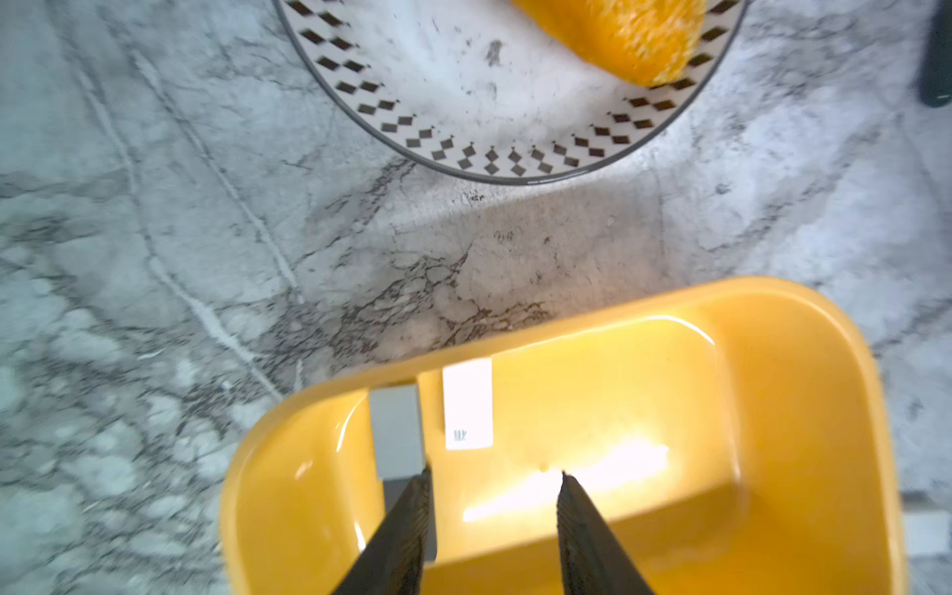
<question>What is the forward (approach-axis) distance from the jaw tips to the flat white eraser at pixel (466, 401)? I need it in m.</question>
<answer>about 0.065 m</answer>
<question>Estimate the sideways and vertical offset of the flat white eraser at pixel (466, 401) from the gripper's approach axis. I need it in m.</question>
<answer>0.010 m left, 0.028 m down</answer>
